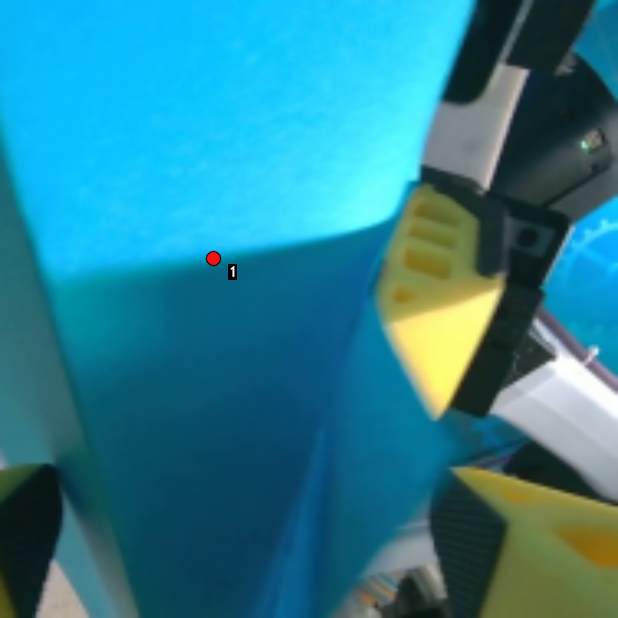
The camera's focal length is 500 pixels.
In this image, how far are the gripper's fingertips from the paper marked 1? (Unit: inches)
2.0
